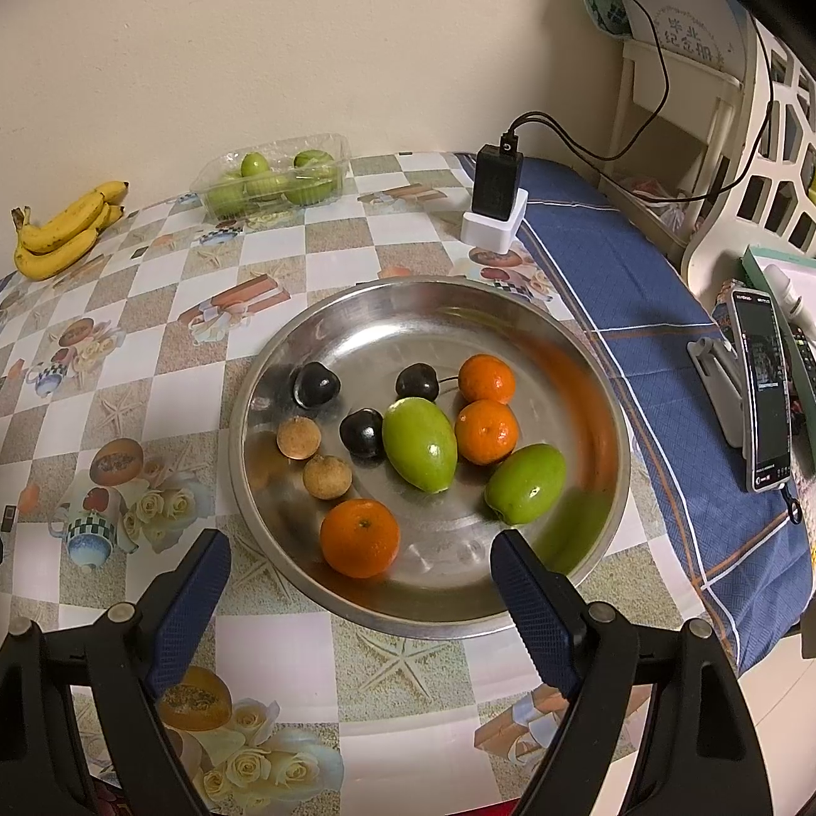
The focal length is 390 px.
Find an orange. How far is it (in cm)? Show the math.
Pixel: (361, 533)
Endpoints: (319, 534), (399, 542)
Size in pixels = sqrt((399 - 319)^2 + (542 - 534)^2) = 80 px
Physical size ≈ 4.0 cm
Distance = focal length * physical size / size in pixels = 390 * 4.0 / 80 = 19.5 cm
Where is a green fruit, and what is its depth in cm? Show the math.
Pixel: (420, 443)
Endpoints: (405, 398), (435, 492)
Size in pixels = sqrt((435 - 405)^2 + (492 - 398)^2) = 99 px
Physical size ≈ 5.4 cm
Distance = focal length * physical size / size in pixels = 390 * 5.4 / 99 = 21.3 cm
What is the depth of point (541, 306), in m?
0.289
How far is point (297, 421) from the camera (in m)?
0.228
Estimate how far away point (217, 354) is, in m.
0.289
